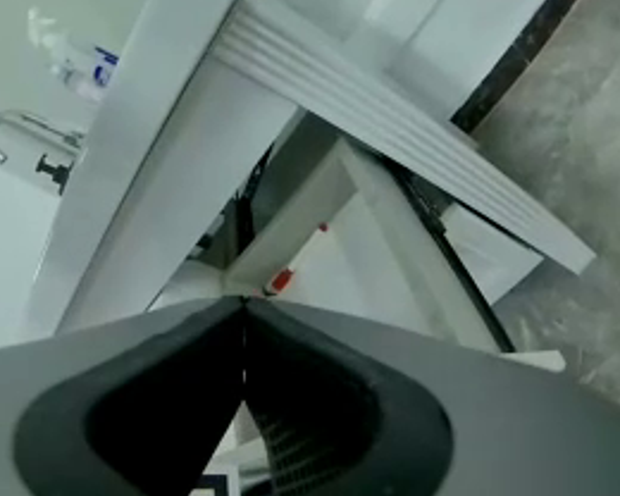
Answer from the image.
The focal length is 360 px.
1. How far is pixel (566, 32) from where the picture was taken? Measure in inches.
27.8 inches
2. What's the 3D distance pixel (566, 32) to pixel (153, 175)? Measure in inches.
39.0 inches
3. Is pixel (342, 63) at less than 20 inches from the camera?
yes
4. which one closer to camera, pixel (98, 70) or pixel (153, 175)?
pixel (153, 175)
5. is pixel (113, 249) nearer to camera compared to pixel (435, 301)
no
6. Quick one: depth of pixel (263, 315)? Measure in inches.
4.3 inches
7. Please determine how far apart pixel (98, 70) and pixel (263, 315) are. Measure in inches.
25.2 inches
